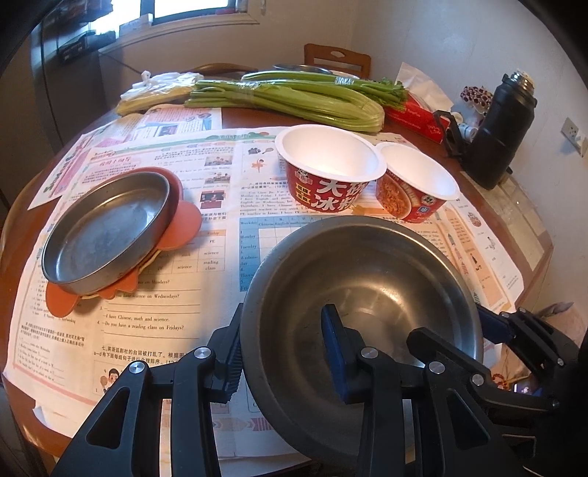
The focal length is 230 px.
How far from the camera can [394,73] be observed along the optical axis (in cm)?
82.8

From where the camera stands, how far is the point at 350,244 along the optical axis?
0.14 metres

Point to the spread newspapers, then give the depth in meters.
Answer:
[154,308], 0.146 meters

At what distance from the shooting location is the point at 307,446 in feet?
0.20

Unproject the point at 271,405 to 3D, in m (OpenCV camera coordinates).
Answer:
(-0.007, 0.058, 0.072)

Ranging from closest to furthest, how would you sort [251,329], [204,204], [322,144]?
[251,329]
[204,204]
[322,144]

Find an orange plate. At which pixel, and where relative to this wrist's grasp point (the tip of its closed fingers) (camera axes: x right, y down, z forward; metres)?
(183, 217), offset (-0.082, -0.061, 0.030)

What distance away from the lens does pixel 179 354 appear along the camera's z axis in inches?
5.10

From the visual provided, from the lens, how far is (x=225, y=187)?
0.23 meters

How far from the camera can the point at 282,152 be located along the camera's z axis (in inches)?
7.19

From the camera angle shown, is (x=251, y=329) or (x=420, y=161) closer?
(x=251, y=329)

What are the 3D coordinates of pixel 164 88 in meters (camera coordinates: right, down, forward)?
(-0.287, -0.373, 0.357)

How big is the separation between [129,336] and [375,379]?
163 mm

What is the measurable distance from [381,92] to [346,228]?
1.299 feet

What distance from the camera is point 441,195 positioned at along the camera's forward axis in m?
0.18

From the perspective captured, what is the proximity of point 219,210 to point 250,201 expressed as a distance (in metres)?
0.03

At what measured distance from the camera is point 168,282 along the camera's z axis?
0.525 feet

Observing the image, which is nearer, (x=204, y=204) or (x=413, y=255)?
(x=413, y=255)

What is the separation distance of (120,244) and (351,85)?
18.85 inches
